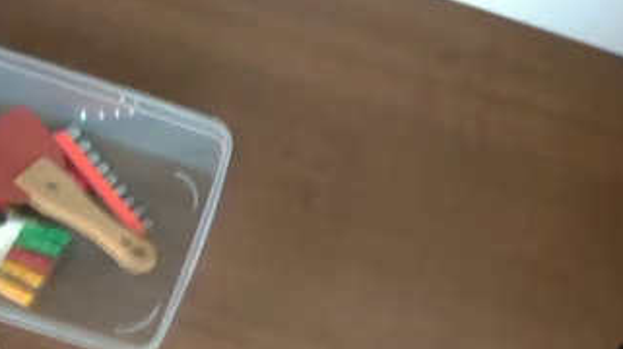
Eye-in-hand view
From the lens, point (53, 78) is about 19.3 inches away.
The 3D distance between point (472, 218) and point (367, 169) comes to 4.3 inches.
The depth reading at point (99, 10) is 24.3 inches.
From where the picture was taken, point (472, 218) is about 23.9 inches away.
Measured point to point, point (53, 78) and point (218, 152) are 5.6 inches apart.
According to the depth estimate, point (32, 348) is 20.0 inches from the camera.
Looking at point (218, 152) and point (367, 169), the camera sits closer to point (218, 152).
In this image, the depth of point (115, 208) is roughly 21.0 inches.
